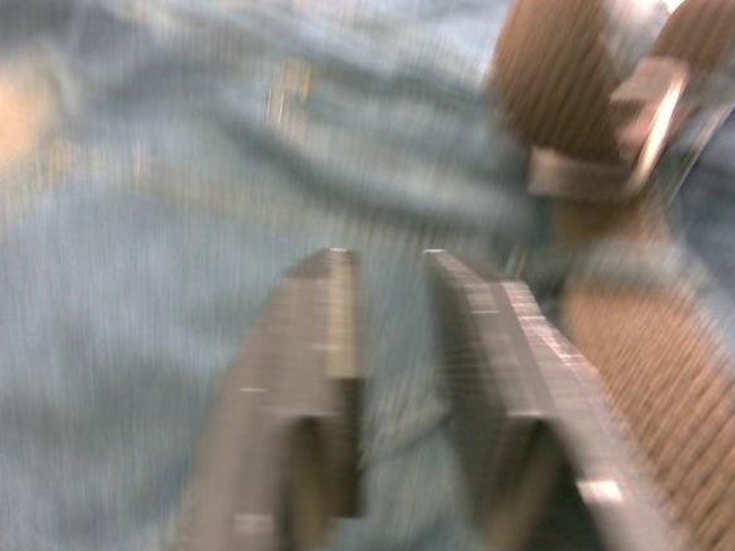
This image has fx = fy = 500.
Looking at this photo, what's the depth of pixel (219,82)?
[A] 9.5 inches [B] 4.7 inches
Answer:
A
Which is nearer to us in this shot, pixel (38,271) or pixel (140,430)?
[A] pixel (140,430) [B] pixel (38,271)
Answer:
A
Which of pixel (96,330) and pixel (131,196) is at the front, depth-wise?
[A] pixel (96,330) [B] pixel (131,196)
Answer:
A
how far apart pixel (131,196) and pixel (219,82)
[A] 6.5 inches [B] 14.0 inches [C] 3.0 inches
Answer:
C
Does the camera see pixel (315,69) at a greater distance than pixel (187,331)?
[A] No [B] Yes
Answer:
B
